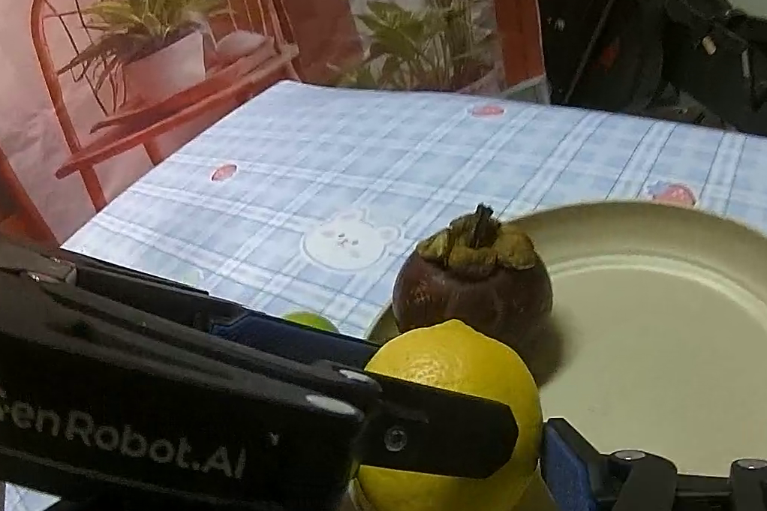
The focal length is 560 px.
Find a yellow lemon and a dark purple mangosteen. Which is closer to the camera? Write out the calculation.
Yellow lemon: at (446, 494), depth ≈ 13.0 cm
Dark purple mangosteen: at (473, 292), depth ≈ 19.9 cm
Compare the depths: 13.0 < 19.9
Answer: yellow lemon
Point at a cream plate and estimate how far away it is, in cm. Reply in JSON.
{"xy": [710, 322], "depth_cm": 21.0}
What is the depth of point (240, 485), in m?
0.079
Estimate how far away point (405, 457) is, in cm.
12.0
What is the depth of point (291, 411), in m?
0.082
